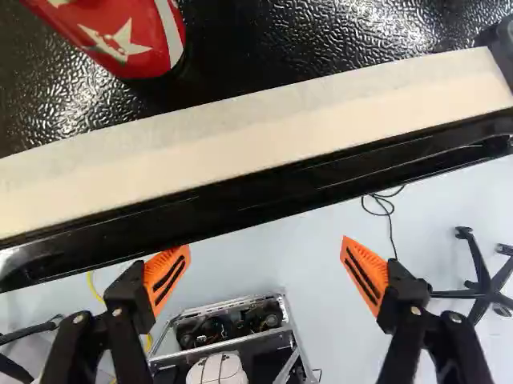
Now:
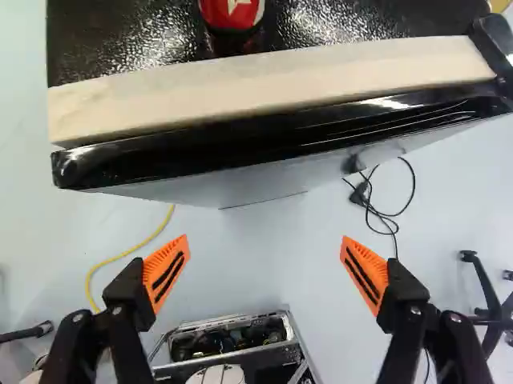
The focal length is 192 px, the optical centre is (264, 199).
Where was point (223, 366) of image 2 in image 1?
[221, 356]
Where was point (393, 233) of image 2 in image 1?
[389, 213]
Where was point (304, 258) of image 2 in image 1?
[299, 243]
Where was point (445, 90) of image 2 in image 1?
[448, 134]
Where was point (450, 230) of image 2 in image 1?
[448, 207]
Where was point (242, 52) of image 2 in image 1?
[165, 104]
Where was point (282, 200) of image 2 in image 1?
hidden
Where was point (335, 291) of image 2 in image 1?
[329, 272]
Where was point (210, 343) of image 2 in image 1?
[212, 327]
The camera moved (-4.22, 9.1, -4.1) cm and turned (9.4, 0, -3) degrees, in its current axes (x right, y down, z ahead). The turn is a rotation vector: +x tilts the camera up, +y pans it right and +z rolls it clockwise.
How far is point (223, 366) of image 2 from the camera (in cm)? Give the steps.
Same point in image 1: (221, 356)
Lens distortion: small
Without the rotation = (221, 356) rotated by (-9.4, 0, 3) degrees = (203, 414)
Shift in y = 414 - 366 = 48 px
Pixels from centre = 414 - 199 = 215 px
Depth = (focal length · move down - pixels from centre · move ahead) / shift = (192 · 9.1 - 215 · (-4.1)) / 48 = (1747.2 - (-881.5)) / 48 = 2628.7 / 48 = 54.8 cm
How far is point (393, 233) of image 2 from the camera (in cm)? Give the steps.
Same point in image 1: (389, 213)
Lens distortion: small
Without the rotation = (389, 213) rotated by (-9.4, 0, 3) degrees = (391, 252)
Shift in y = 252 - 233 = 19 px
Pixels from centre = 252 - 199 = 53 px
Depth = (focal length · move down - pixels from centre · move ahead) / shift = (192 · 9.1 - 53 · (-4.1)) / 19 = (1747.2 - (-217.3)) / 19 = 1964.5 / 19 = 103.4 cm
